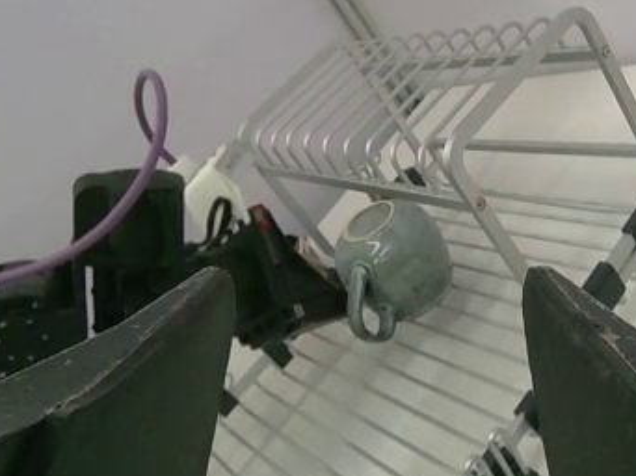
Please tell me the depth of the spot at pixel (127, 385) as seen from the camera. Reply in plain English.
Somewhere near 9.3 cm.
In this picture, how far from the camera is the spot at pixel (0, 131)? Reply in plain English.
The depth is 81.9 cm.
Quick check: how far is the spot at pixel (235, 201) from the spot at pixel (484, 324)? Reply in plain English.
25.1 cm
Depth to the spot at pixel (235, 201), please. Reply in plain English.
Close to 56.4 cm.
